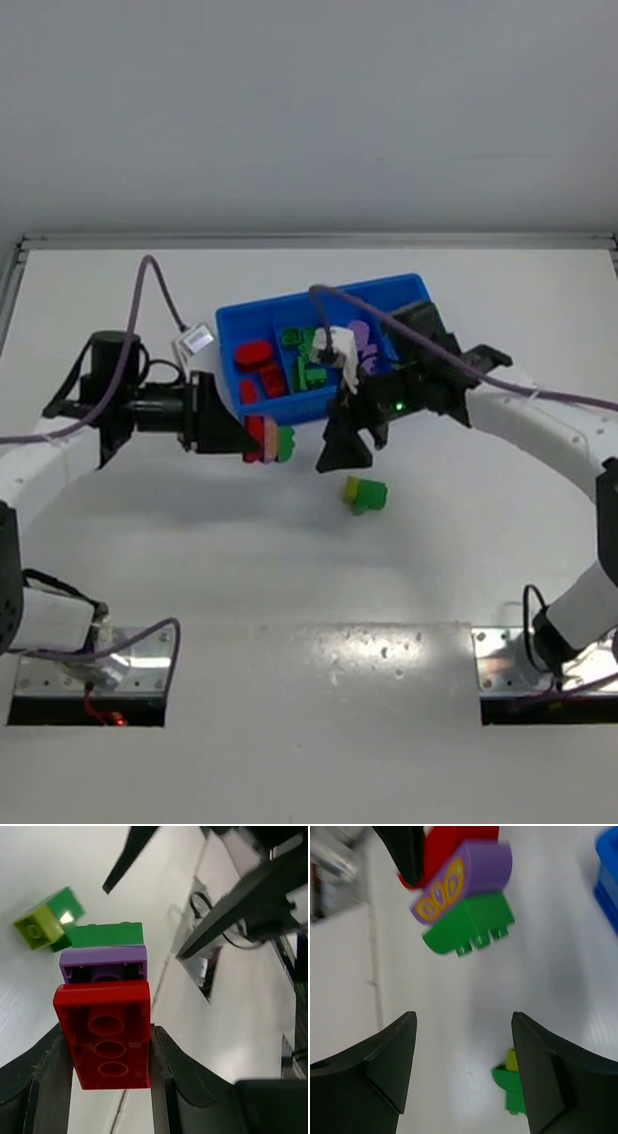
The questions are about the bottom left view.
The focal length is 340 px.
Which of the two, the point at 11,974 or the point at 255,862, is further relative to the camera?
the point at 255,862

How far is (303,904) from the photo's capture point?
470mm

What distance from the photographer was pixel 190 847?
0.655 metres

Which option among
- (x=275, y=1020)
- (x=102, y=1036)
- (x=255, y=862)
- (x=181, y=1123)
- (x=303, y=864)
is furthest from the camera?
(x=275, y=1020)

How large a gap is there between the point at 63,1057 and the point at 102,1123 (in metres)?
0.260

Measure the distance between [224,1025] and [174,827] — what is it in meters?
0.366

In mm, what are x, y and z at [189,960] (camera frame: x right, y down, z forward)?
(57, -32, 561)

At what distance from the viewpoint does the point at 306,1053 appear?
3148 mm

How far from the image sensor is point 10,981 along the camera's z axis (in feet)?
0.945

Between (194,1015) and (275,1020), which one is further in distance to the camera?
(275,1020)

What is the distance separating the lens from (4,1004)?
0.279 meters

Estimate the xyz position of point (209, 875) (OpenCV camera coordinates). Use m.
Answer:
(0.110, -0.210, 0.697)

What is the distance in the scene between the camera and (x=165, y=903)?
1.765ft

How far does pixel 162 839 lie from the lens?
571 millimetres

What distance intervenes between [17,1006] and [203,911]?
431 mm

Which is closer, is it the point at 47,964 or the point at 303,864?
the point at 303,864

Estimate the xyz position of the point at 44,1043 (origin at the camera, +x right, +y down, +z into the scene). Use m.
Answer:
(-0.038, 0.022, 0.115)

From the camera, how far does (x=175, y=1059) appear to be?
10.1 cm

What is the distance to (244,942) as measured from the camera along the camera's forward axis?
0.783 m

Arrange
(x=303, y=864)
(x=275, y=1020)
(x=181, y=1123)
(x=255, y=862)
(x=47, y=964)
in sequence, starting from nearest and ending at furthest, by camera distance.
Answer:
(x=181, y=1123)
(x=303, y=864)
(x=47, y=964)
(x=255, y=862)
(x=275, y=1020)

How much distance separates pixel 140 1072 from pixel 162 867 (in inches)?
18.09

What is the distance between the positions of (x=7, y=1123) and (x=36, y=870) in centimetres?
32.1
